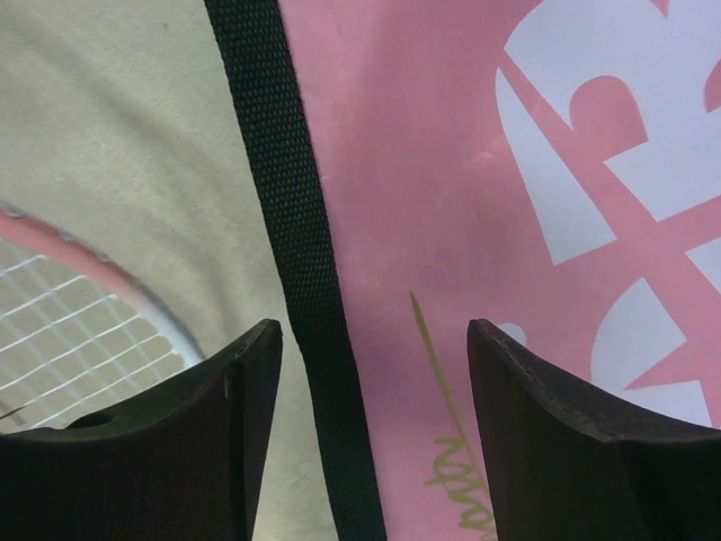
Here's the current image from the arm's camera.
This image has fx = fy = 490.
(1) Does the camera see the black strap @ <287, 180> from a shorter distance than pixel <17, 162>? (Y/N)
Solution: Y
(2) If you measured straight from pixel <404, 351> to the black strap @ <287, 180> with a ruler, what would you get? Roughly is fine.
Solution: 7 centimetres
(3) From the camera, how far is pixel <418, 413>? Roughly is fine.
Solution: 18 centimetres
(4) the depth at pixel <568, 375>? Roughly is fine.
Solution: 10 centimetres
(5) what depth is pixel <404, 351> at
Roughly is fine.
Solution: 17 centimetres
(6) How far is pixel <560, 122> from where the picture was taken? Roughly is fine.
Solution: 15 centimetres
